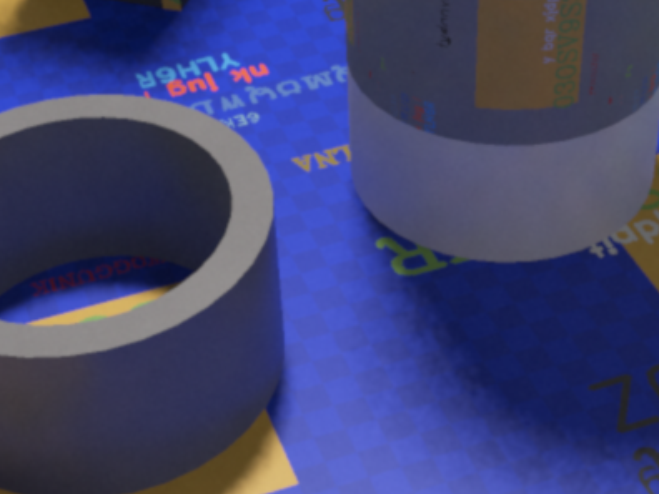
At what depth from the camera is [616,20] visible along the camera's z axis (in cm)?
36.7

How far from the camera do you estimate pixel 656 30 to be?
0.382 m

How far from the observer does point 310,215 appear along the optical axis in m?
0.429

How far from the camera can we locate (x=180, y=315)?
33.1cm

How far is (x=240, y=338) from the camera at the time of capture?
1.147 feet
